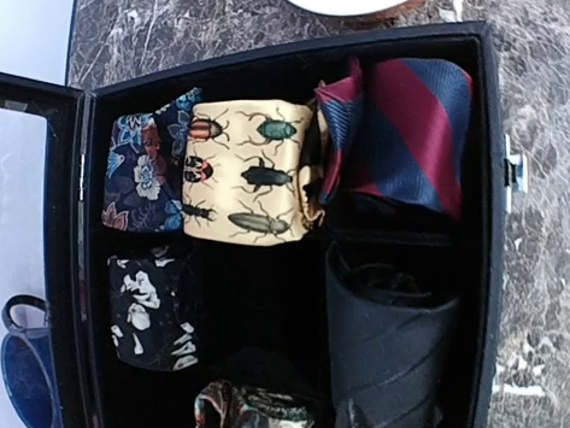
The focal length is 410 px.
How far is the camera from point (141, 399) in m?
0.258

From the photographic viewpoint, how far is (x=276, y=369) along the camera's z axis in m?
0.220

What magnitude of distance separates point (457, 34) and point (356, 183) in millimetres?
76

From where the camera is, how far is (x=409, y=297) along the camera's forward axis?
0.156 metres

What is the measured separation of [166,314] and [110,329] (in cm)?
5.7

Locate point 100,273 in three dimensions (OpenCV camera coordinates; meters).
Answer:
(-0.119, 0.038, 0.247)

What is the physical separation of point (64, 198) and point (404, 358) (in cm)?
22.4

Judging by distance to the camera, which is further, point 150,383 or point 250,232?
point 150,383

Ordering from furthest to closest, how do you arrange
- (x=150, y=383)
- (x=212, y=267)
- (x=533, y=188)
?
(x=150, y=383) → (x=212, y=267) → (x=533, y=188)

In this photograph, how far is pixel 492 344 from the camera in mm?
143

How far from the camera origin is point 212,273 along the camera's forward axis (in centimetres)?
23.8

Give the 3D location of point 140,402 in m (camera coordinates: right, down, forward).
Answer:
(-0.102, 0.132, 0.258)

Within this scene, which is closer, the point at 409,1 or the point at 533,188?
the point at 409,1

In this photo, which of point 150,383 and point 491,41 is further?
point 150,383

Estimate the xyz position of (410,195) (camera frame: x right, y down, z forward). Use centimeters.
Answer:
(4.6, -0.7, 14.8)

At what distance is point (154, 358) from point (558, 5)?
12.55 inches

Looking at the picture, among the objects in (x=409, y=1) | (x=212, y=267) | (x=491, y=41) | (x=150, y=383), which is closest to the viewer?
(x=491, y=41)

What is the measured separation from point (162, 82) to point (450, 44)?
0.154 m

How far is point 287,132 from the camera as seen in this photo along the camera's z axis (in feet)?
0.598

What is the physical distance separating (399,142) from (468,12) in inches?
5.14

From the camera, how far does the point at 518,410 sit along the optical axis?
0.199 m

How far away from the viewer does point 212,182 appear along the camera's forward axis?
0.622 feet

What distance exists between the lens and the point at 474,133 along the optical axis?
0.155 m
